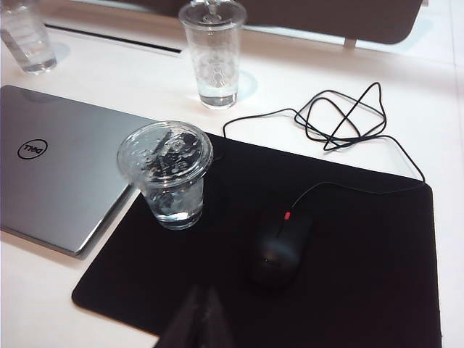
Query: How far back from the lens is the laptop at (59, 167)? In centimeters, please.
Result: 45.0 centimeters
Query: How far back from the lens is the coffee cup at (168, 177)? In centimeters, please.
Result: 31.7 centimeters
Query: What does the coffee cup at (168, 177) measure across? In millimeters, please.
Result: 88 millimeters
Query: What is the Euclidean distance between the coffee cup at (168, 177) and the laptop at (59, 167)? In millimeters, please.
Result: 220 millimeters
